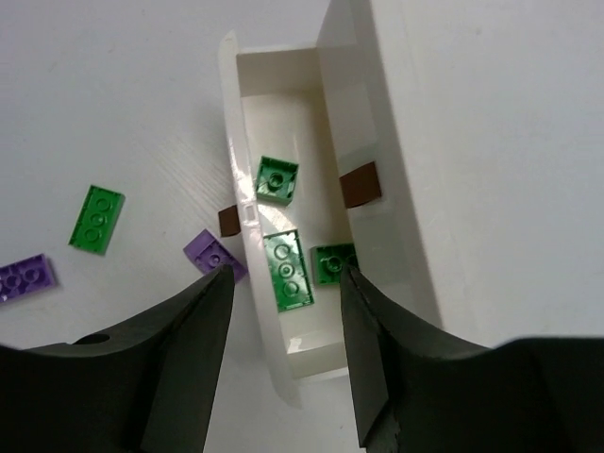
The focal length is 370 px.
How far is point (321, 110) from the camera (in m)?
0.334
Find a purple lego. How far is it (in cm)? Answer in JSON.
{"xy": [206, 252], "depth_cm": 37.2}
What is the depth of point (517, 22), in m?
0.198
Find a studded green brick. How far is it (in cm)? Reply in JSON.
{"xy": [276, 181], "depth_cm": 31.3}
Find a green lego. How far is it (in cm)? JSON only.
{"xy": [101, 208], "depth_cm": 37.0}
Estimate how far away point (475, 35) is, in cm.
19.2
